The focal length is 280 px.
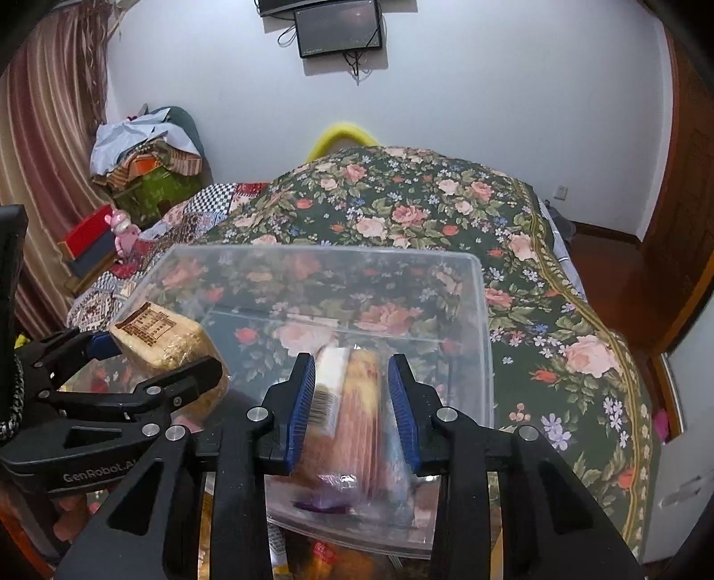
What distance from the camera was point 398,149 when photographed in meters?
0.60

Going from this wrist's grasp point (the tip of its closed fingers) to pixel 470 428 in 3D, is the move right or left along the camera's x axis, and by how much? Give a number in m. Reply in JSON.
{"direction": "right", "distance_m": 0.035}

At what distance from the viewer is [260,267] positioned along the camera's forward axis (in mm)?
200

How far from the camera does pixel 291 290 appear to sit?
0.21 metres

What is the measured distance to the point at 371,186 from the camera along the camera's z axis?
0.51 metres

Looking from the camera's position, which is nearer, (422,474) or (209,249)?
(422,474)

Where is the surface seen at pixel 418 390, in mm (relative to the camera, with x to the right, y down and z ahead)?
(24, 33, 90)

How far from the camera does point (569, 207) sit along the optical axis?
1.23m

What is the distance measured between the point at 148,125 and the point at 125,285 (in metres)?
1.21

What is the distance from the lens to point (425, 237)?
429 mm

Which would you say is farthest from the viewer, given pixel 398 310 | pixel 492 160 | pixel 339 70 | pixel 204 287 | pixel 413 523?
pixel 492 160

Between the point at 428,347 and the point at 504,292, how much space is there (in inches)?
7.81

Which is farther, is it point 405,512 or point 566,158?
point 566,158

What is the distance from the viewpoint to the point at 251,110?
1.20 m

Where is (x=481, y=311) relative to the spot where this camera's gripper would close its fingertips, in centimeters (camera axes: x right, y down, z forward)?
(6.8, -2.8, 0.2)

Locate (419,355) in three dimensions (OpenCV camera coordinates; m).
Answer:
(0.053, 0.045, 0.201)

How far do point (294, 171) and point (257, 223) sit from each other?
1.092 feet

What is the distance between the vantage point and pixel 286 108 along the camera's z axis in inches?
46.63

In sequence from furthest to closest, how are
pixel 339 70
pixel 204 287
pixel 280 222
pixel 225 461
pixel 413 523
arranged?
pixel 339 70
pixel 280 222
pixel 204 287
pixel 413 523
pixel 225 461

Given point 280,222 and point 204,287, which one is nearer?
point 204,287

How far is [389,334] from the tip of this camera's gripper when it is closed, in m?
0.09

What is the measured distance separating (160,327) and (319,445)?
107 millimetres

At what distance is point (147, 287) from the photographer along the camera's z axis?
0.617 ft

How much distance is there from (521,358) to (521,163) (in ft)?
4.81

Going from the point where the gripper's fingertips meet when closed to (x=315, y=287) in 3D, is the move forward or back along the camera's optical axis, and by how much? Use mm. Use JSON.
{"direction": "forward", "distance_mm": 73}

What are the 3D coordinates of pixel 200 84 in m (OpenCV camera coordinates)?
(-0.862, -1.234, 1.070)

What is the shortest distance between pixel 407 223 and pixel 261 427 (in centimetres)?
43.5
